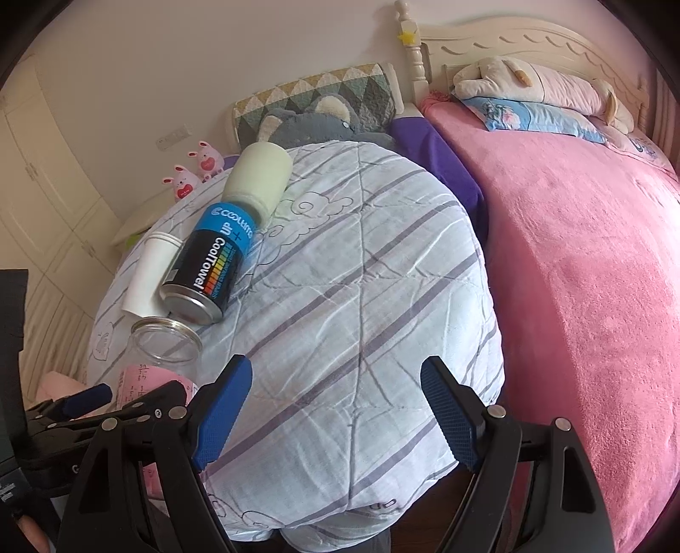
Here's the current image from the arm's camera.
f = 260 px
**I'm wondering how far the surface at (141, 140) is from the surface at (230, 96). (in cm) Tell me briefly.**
The surface at (230, 96) and the surface at (141, 140) are 66.9 centimeters apart.

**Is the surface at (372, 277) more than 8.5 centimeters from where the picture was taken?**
Yes

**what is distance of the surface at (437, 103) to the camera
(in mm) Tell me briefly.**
The range from the camera to the surface at (437, 103) is 832 millimeters.

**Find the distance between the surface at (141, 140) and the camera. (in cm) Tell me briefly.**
The surface at (141, 140) sits 106.1 centimeters from the camera.

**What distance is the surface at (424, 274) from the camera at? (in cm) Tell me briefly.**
The camera sees the surface at (424, 274) at a depth of 19.5 centimeters.

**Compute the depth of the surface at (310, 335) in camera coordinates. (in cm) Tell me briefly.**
Relative to the camera, the surface at (310, 335) sits at a depth of 18.6 centimeters.

